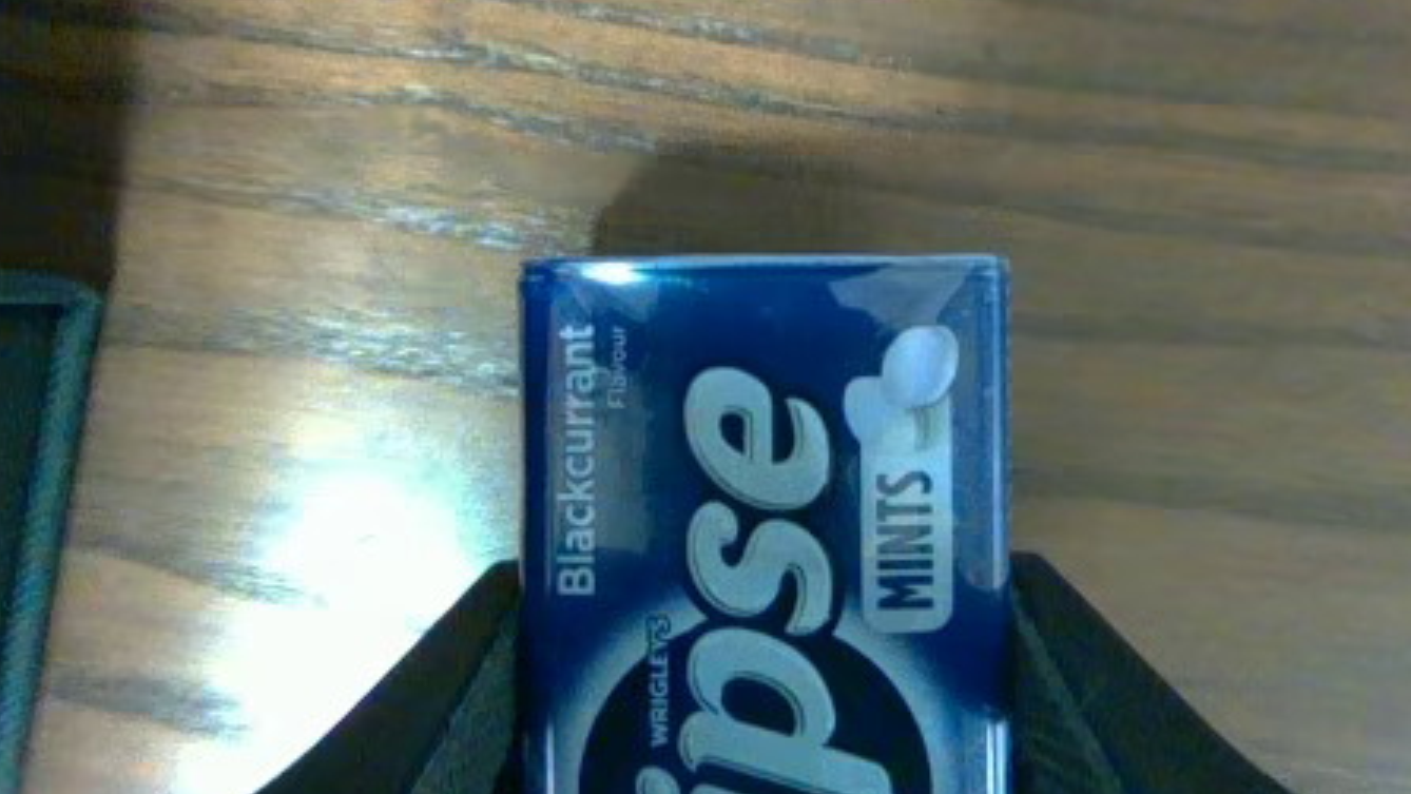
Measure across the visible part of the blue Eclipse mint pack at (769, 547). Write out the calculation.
Actual span ≈ 3.5 cm
Endpoints: (526, 547), (1004, 547)
Span in the image = 1004 - 526 = 478 px
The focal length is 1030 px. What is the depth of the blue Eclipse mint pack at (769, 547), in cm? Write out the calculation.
Depth = focal length × actual span / span in the image = 1030 × 3.5 / 478 = 7.5 cm
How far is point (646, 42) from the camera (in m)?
0.105
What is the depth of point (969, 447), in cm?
7.4
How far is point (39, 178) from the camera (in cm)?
10.4
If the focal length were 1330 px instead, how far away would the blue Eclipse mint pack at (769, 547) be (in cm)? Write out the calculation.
Depth = focal length × actual span / span in the image = 1330 × 3.5 / 478 = 9.7 cm
